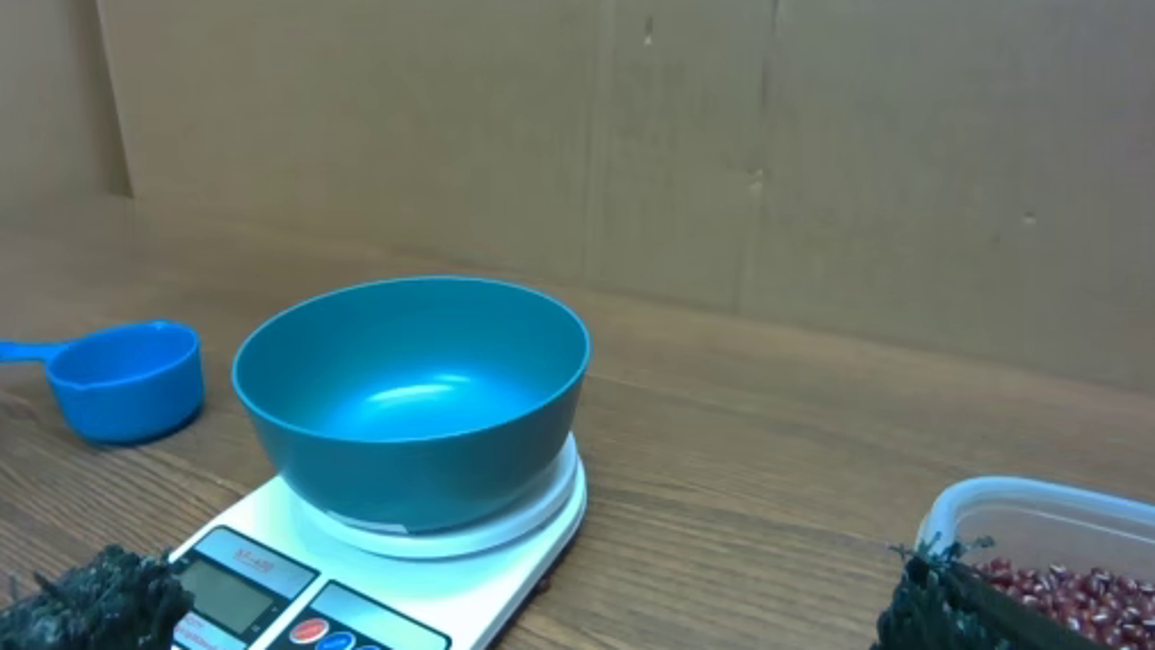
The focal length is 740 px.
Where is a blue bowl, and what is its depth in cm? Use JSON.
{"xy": [409, 379], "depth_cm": 43.2}
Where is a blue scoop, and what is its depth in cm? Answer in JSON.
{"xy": [140, 411], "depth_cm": 44.6}
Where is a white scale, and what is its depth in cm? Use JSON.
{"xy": [343, 623], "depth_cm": 30.7}
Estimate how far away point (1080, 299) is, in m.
0.519
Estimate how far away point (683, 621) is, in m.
0.333
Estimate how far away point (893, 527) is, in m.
0.389
